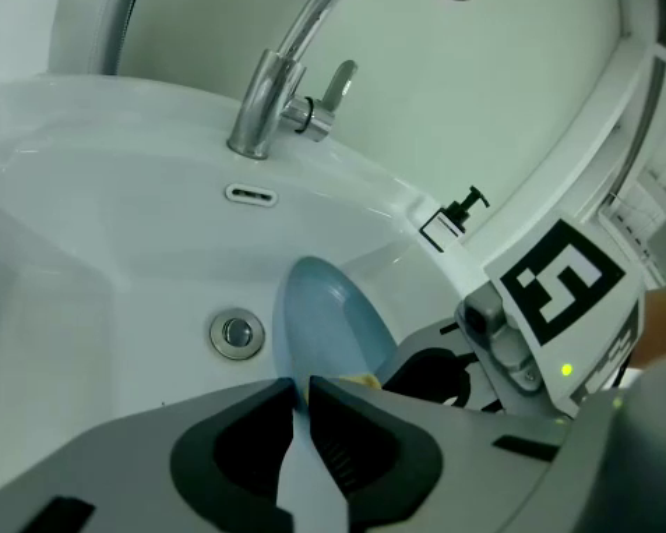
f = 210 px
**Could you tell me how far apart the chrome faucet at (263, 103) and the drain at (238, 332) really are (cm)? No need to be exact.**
24

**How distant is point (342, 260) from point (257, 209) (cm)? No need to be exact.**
15

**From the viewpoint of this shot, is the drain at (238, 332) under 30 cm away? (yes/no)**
yes

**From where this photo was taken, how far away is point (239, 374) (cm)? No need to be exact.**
19

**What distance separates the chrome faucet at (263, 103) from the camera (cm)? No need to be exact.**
17

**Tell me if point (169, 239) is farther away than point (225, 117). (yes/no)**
no

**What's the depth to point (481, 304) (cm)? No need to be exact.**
12

